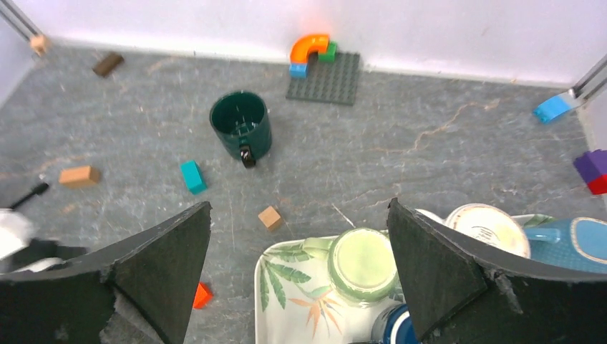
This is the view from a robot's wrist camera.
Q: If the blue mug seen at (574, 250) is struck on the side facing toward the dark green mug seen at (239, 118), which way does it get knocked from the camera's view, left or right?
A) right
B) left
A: A
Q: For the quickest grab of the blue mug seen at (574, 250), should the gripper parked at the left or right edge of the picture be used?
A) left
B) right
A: B
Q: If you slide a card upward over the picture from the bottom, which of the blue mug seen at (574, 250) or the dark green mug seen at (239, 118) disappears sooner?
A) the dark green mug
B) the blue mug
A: B
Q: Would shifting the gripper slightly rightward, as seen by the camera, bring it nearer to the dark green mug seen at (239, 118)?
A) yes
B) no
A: B
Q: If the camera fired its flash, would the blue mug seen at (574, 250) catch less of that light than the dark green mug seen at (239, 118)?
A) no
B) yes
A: A
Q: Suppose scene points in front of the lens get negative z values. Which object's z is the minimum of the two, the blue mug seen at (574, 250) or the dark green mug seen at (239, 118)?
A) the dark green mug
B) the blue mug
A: A
